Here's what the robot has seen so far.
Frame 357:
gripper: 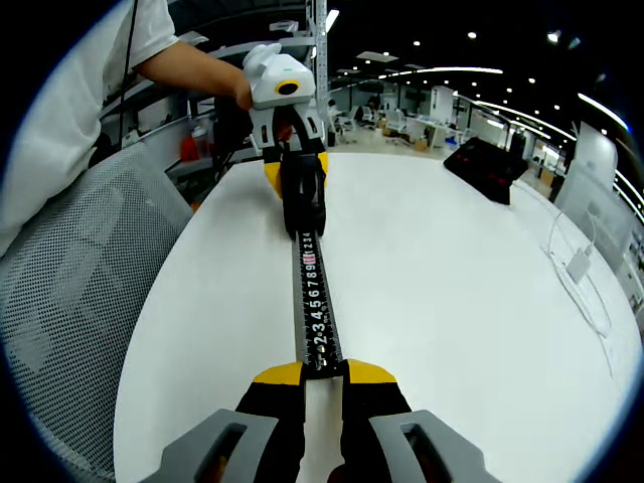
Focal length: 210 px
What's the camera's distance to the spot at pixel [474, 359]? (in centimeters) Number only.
11.9
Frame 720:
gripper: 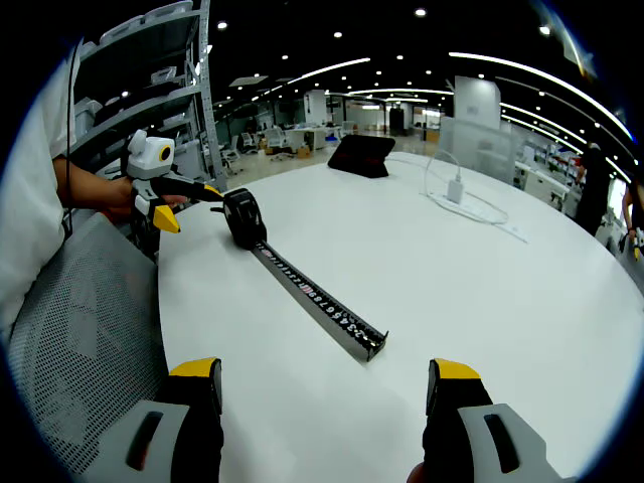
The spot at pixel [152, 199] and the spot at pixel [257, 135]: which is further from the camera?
spot at pixel [257, 135]
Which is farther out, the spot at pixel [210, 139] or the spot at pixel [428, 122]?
spot at pixel [428, 122]
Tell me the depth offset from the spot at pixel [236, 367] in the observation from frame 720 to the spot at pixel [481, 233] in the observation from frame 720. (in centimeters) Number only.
14.5
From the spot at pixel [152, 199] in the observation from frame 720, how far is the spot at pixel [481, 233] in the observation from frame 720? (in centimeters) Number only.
52.0
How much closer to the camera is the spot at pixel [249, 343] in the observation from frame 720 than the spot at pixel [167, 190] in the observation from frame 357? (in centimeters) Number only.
7.5
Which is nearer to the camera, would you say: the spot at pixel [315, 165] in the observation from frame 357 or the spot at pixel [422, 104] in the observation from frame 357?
spot at pixel [315, 165] in the observation from frame 357
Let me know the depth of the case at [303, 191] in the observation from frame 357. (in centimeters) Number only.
21.1
